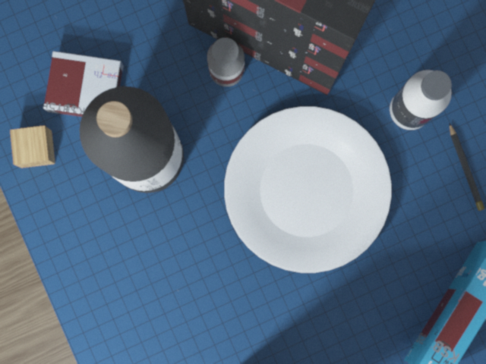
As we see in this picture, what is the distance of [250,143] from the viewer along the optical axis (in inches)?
45.20

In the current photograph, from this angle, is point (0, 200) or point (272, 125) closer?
point (272, 125)

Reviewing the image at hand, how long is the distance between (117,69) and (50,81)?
8.1 centimetres

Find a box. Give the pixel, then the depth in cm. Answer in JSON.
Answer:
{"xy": [79, 82], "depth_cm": 114.3}

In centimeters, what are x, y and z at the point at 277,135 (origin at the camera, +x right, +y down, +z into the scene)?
(4.2, -5.6, 115.5)

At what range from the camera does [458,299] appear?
3.509 ft

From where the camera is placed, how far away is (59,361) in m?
1.75

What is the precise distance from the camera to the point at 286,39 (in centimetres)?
100.4

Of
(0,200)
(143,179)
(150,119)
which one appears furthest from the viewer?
(0,200)

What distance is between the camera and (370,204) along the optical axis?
1147 mm

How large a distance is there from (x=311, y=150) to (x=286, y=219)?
90 millimetres

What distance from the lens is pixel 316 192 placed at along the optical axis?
1.16 metres

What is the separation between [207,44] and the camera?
1177 mm

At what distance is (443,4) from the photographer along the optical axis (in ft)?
3.88

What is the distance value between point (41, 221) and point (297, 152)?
1.055ft

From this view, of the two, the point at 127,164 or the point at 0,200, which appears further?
the point at 0,200

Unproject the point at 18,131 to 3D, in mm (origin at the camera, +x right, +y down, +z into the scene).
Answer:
(-265, -60, 1126)

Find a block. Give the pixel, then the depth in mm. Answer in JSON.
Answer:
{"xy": [32, 146], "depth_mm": 1125}

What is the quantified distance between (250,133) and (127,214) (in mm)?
180
